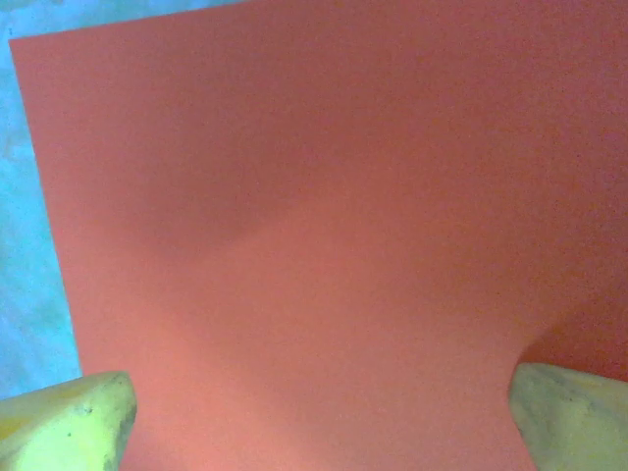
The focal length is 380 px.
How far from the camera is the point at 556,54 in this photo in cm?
7.2

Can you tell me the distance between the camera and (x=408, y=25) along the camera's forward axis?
0.262ft

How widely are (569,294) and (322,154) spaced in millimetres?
64

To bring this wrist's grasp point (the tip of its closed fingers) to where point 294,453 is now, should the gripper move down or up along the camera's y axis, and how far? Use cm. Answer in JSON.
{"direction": "down", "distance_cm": 3.7}

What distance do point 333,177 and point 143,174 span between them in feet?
0.21

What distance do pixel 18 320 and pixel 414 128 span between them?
19.3cm

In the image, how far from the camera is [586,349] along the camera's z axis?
3.22 inches

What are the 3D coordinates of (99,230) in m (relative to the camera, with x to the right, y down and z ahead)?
(-0.077, -0.002, 0.135)

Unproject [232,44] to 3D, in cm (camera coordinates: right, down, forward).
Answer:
(-2.1, -4.9, 9.6)

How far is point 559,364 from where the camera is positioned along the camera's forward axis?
0.278 feet

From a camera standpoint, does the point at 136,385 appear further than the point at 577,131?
Yes

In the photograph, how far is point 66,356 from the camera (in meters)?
0.17

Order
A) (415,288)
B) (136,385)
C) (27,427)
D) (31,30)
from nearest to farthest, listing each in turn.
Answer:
(27,427)
(415,288)
(31,30)
(136,385)

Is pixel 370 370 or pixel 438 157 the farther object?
pixel 370 370

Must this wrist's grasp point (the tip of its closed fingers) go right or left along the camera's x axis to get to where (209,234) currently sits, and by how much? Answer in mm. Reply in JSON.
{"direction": "left", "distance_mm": 34}

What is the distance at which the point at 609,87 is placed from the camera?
0.07 meters

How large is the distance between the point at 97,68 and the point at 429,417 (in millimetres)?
141

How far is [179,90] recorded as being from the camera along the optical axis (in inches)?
4.17

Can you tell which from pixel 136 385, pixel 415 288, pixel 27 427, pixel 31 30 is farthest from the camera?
pixel 136 385

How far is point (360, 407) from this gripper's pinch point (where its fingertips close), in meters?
0.03

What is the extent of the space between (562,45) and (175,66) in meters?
0.09

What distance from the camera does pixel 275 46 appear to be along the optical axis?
0.09 metres

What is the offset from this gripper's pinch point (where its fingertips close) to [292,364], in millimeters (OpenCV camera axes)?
(-9, 3, 24)

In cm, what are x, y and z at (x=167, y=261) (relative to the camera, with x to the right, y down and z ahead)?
(-4.9, 0.8, 12.6)

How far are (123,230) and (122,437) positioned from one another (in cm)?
6.8

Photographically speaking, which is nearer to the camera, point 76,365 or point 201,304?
point 201,304

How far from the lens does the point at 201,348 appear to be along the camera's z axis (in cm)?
13.1
